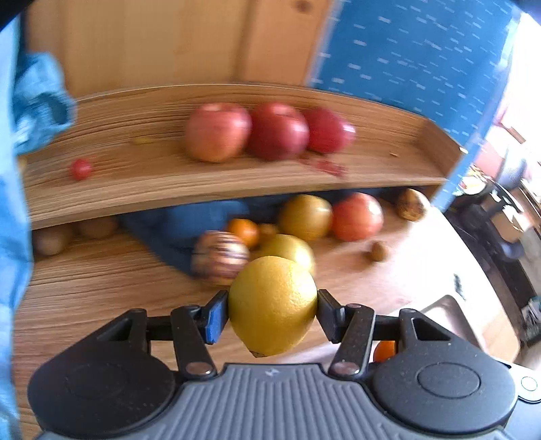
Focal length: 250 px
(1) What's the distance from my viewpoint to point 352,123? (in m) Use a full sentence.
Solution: From the lens, point 352,123 is about 0.349 meters away.
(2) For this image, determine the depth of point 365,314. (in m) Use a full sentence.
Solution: Point 365,314 has a depth from the camera of 0.094 meters.
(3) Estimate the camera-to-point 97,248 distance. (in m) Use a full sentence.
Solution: Point 97,248 sits 0.230 meters from the camera.
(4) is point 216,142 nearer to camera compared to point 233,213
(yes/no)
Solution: Yes.
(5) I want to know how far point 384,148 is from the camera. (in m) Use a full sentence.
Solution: The depth of point 384,148 is 0.379 meters.
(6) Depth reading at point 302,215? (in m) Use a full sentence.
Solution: Looking through the camera, point 302,215 is about 0.268 meters away.
